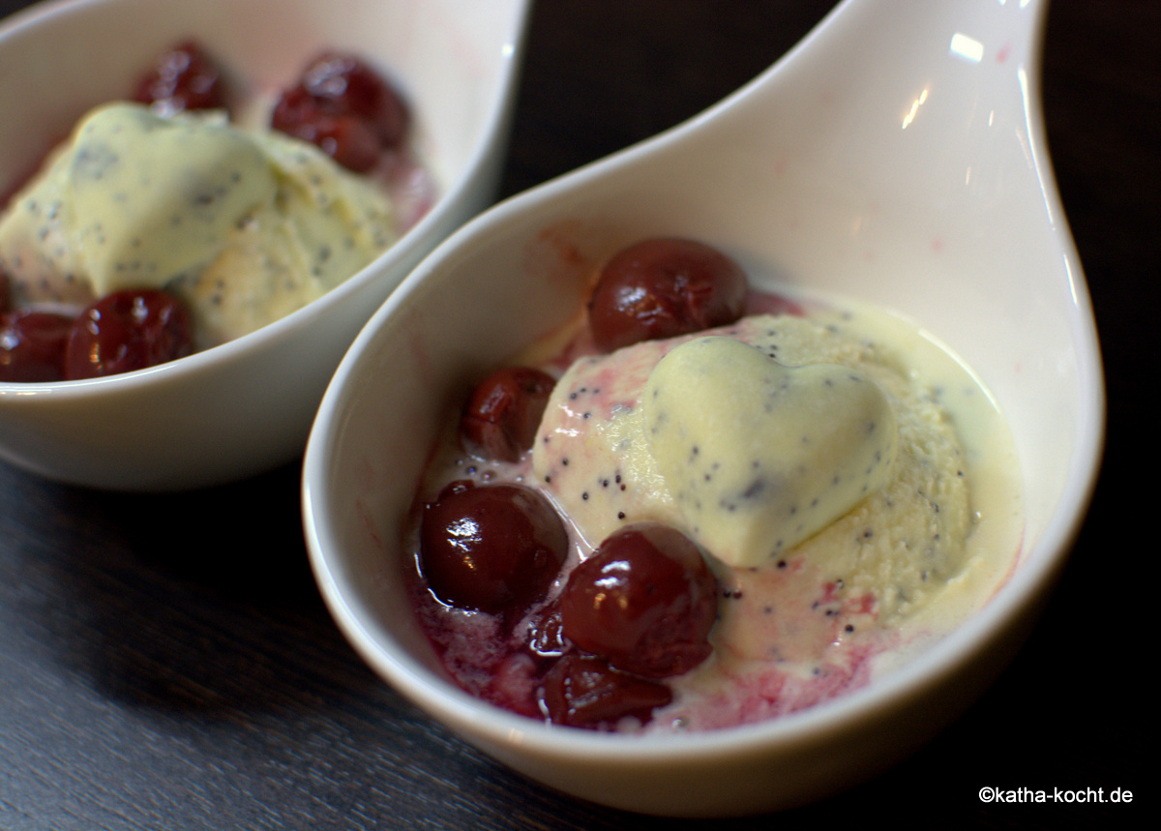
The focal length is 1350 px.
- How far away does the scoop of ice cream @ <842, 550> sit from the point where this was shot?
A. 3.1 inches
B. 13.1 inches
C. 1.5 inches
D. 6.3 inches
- D
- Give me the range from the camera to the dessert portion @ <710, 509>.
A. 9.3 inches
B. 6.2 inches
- B
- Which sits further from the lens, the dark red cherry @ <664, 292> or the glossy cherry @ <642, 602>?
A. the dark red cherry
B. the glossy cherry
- A
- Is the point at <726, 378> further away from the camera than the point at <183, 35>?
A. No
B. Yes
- A
